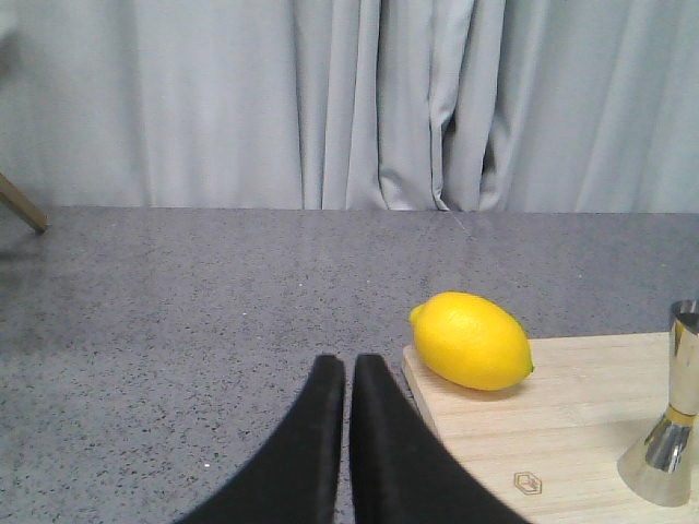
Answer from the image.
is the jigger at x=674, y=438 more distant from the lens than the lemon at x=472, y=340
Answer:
no
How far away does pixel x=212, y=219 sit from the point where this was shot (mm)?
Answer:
About 676 millimetres.
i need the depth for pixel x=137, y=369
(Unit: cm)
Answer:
Looks like 41.7 centimetres.
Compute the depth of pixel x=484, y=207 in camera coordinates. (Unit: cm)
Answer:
Roughly 77.6 centimetres.
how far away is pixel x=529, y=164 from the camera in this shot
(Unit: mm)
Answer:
Depth: 792 millimetres.
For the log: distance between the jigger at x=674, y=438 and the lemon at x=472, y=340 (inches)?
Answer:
roughly 5.0 inches
